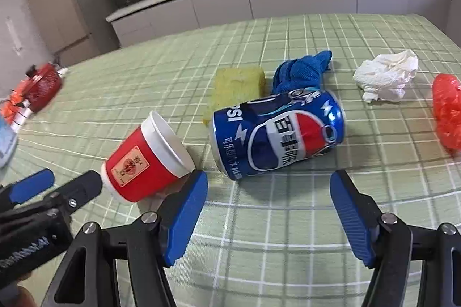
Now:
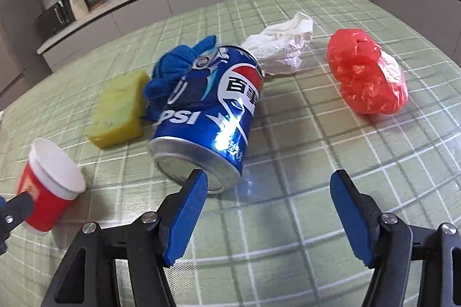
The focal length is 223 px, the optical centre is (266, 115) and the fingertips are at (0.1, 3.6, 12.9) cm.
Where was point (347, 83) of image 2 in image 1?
[445, 123]
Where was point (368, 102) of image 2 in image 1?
[456, 140]
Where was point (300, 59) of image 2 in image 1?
[403, 91]
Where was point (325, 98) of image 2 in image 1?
[422, 129]
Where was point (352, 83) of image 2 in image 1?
[449, 123]
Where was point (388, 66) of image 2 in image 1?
out of view
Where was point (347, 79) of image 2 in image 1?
[445, 119]
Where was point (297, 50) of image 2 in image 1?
[404, 83]
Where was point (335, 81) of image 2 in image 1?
[429, 116]
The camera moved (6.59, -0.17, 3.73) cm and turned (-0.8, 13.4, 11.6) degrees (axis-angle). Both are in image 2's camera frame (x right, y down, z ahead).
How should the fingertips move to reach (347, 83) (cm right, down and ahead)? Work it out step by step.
Match in image 1: (445, 123)
Lens distortion: too large to triangulate
Depth: about 16.2 cm
Right of the camera: about 6.2 cm
Down from the camera: about -2.4 cm
Offset = (right, down, depth) - fingertips = (6.2, -2.4, 16.2) - (0.1, 3.6, 12.9) = (6.1, -6.0, 3.3) cm
Would the fingertips close on that exact spot? no
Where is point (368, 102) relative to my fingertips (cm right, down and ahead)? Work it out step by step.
Match in image 1: (456, 140)
Lens distortion: too large to triangulate
Depth: about 15.5 cm
Right of the camera: about 7.6 cm
Down from the camera: about -1.0 cm
Offset = (right, down, depth) - fingertips = (7.6, -1.0, 15.5) - (0.1, 3.6, 12.9) = (7.5, -4.6, 2.6) cm
Would the fingertips close on that exact spot? no
